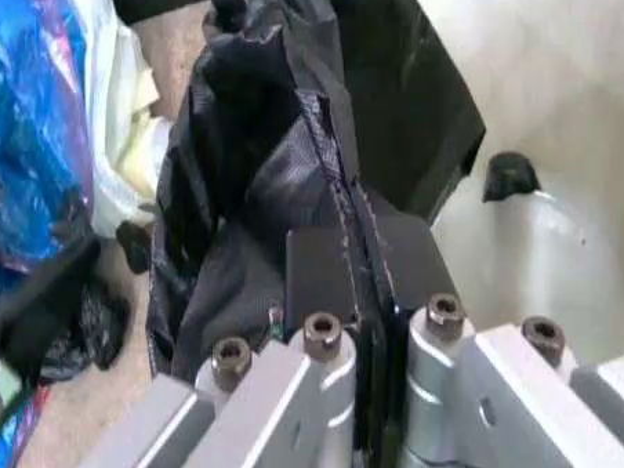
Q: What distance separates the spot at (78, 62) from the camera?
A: 52.7cm
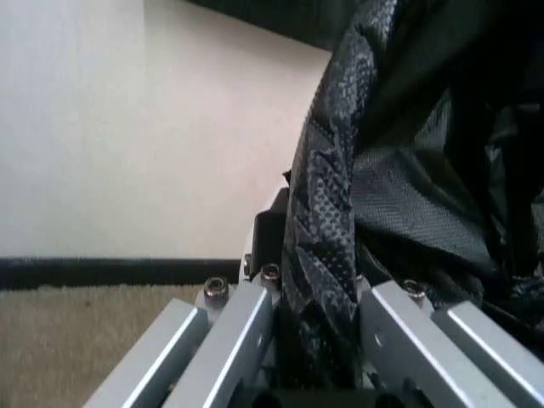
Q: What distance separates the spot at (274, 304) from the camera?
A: 9.1cm
